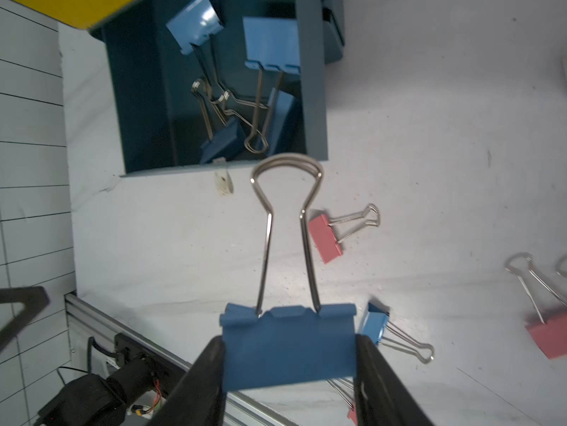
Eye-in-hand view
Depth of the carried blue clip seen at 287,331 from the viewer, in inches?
3.5
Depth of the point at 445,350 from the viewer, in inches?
9.6
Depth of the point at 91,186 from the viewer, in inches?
19.3
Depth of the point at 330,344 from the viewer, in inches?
3.4
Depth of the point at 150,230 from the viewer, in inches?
16.7
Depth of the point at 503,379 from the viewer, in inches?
8.9
